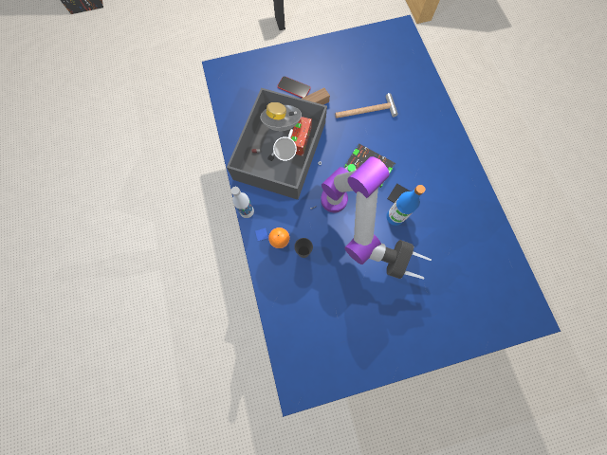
Operator: Is the camera more than 2 m away from the box at <302, 135>?
Robot: no
Operator: What's the depth of the surface at <318, 99> in this frame?
Robot: 1.42 m
Operator: whats closer to the camera the phone at <293, 86> or the surface at <522, 103>
Robot: the phone at <293, 86>
Operator: What depth would a depth sensor at the camera report for the hammer at <371, 108>?
Robot: 1.44 m
Operator: Please compute the straight-line distance between the bottle at <242, 203> and the phone at <293, 86>.
Robot: 0.69 m
